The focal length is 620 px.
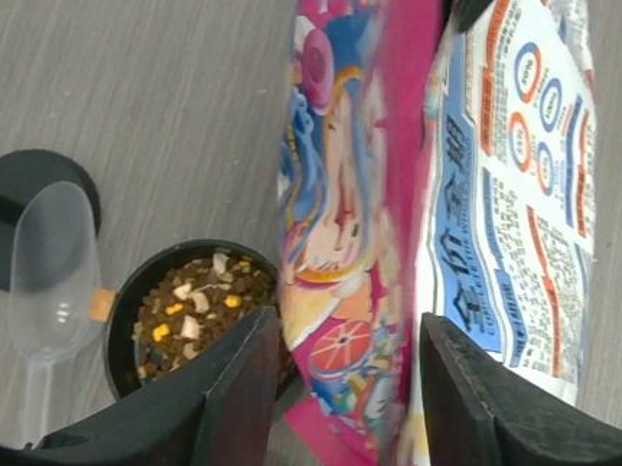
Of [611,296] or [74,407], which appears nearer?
[611,296]

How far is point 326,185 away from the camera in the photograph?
0.236m

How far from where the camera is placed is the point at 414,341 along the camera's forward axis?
0.155m

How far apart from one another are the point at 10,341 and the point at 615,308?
1.412ft

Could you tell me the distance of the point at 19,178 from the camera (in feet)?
1.587

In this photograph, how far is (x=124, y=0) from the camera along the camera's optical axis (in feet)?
1.725

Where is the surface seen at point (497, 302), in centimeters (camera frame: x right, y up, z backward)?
(5.7, -2.1, -18.8)

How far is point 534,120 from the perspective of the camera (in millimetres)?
262

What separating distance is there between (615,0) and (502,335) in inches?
14.81

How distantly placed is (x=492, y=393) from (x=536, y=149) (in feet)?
0.640

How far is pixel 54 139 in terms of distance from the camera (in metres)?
0.506

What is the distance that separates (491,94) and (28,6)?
458mm

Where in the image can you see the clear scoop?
[52,267]

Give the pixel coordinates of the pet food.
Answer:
[194,310]

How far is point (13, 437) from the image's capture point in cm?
45.2

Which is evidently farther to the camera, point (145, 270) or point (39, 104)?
point (39, 104)

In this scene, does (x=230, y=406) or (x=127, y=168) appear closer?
(x=230, y=406)

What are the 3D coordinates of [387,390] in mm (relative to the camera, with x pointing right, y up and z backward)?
(20, -41, -161)

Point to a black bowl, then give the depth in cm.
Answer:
(123, 333), 42.0 cm

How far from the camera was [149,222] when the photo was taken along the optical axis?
18.67 inches
